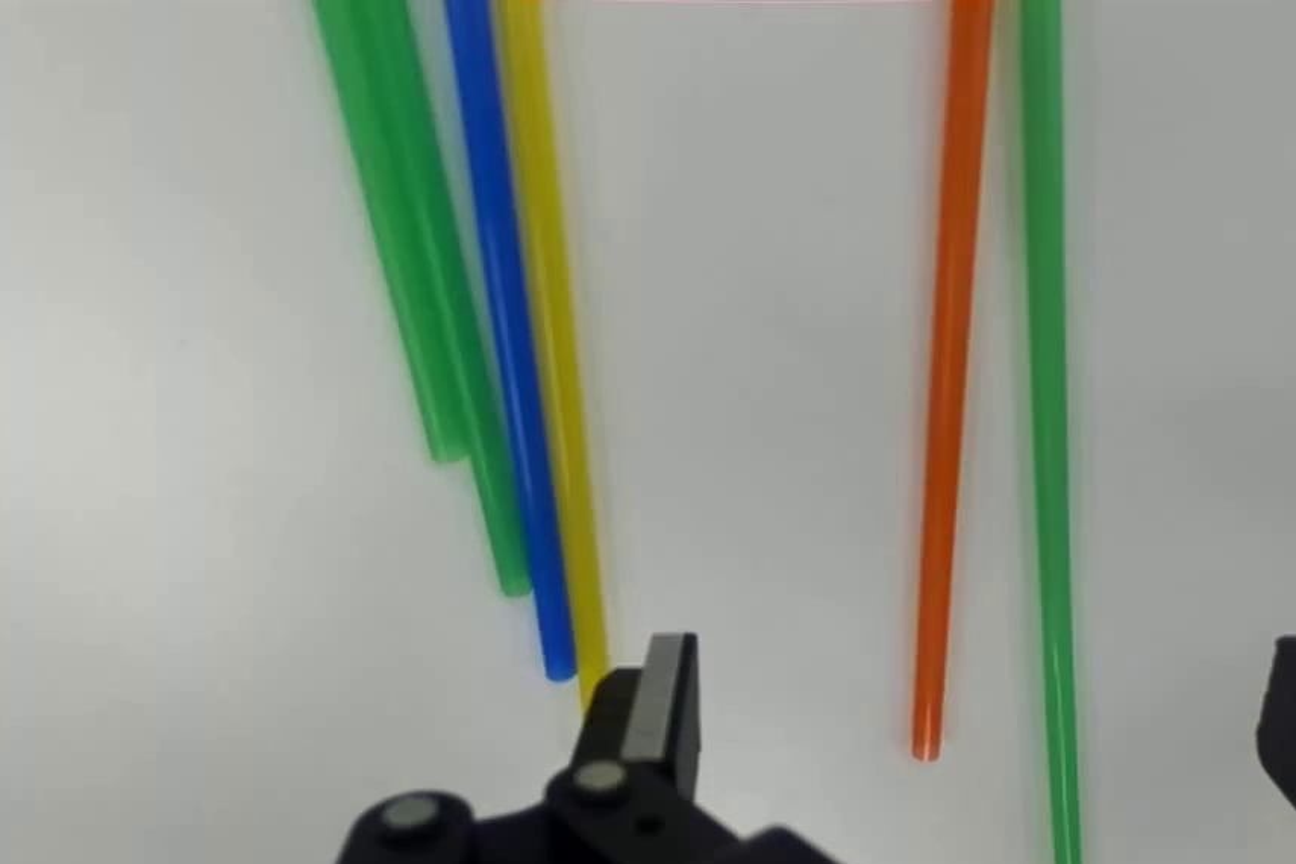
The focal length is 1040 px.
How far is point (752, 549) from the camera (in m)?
0.25
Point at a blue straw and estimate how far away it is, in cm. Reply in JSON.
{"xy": [500, 225], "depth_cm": 20.6}
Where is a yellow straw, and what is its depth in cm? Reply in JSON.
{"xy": [561, 320], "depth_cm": 21.8}
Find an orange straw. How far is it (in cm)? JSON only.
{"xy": [958, 126], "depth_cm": 20.4}
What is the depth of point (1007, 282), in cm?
22.2
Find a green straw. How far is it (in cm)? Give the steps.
Position in the image: (358, 58)
Endpoints: (392, 303), (466, 284)
Apparent size = √((466 - 392)² + (303 - 284)²) = 76 px
Actual size ≈ 1.5 cm
Depth = focal length × actual size / apparent size = 1040 × 1.5 / 76 = 20.5 cm
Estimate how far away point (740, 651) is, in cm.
26.6
